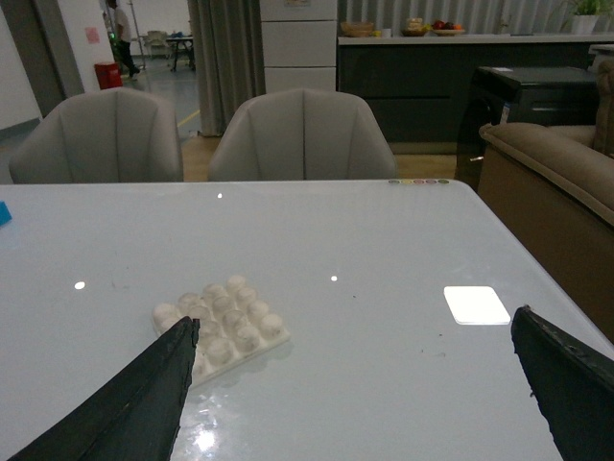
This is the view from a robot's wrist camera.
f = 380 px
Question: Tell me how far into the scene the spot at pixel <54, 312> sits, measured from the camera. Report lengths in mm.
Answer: 493 mm

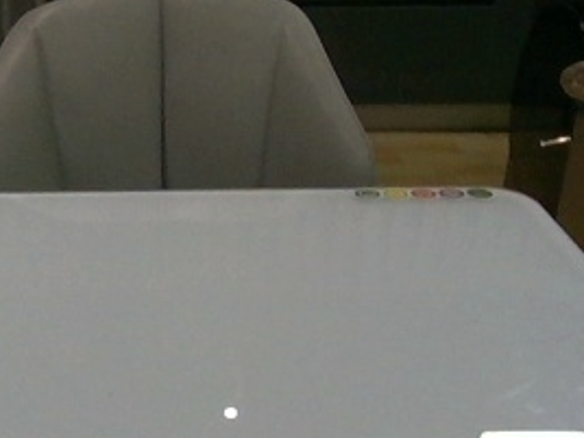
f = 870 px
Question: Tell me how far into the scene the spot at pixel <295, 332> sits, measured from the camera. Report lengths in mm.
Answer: 657 mm

